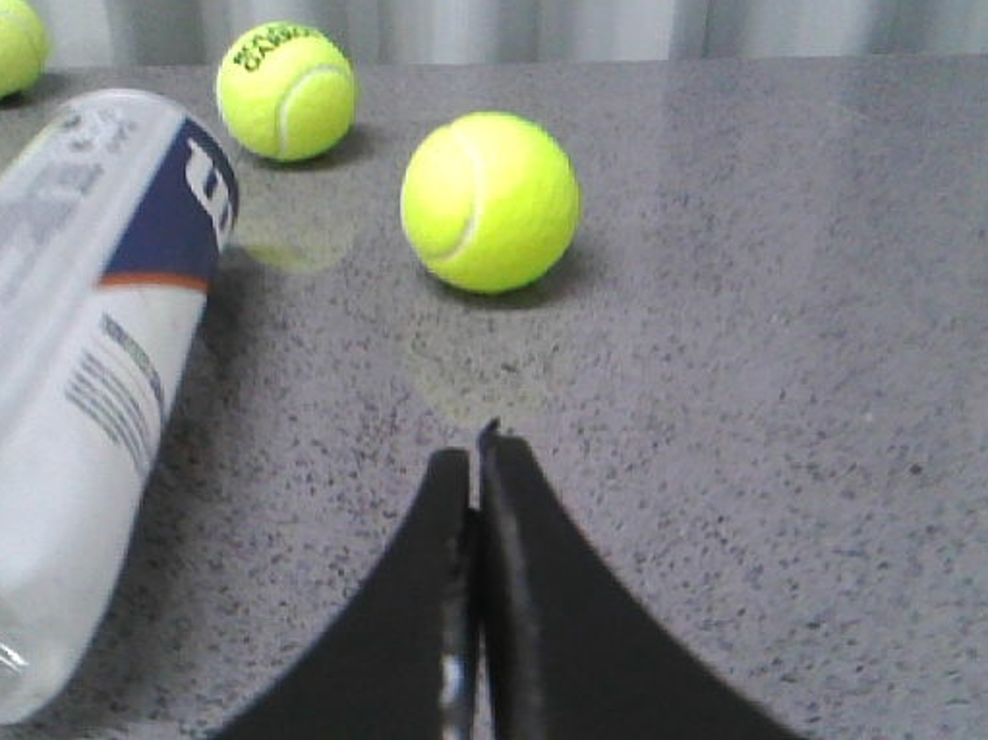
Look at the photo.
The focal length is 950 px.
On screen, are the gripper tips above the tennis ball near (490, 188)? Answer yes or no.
no
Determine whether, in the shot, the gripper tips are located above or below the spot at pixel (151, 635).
above
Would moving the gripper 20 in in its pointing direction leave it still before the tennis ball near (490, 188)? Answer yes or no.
no
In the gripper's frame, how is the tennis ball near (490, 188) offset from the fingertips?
right by 0.2 in; down by 0.9 in; forward by 8.6 in
